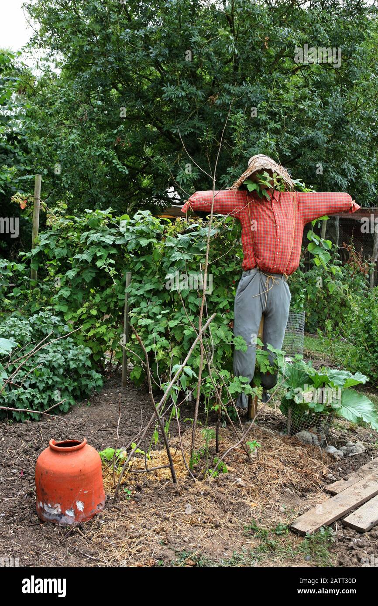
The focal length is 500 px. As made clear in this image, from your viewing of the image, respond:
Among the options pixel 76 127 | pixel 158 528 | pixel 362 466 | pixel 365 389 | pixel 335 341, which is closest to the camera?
pixel 158 528

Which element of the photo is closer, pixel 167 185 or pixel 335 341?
pixel 335 341

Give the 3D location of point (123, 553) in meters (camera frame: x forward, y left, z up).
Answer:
(2.50, 0.33, -1.26)

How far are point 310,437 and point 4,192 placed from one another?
228 inches

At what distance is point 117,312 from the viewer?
5.14 metres

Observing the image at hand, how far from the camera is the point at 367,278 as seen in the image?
9375 mm

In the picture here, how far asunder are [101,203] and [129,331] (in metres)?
5.26

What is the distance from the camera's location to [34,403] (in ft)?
13.3

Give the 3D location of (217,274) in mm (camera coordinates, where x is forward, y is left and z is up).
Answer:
(4367, -251, 247)

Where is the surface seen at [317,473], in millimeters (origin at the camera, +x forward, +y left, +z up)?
(3557, -920, -1223)

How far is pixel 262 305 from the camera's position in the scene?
13.4 ft

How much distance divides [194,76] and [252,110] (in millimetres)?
1455

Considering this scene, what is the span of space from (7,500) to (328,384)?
7.87 ft

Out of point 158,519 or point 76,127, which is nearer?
point 158,519

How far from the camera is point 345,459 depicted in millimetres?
3846

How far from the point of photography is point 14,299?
18.6 feet

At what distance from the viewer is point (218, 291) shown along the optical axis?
4.37 m

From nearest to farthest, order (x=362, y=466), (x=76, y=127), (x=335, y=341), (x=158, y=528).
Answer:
(x=158, y=528)
(x=362, y=466)
(x=335, y=341)
(x=76, y=127)

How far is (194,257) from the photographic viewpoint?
448 centimetres

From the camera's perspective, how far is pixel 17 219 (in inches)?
344

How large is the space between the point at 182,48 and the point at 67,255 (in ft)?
18.7

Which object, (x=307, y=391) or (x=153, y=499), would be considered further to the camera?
(x=307, y=391)

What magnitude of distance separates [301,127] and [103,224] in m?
5.46
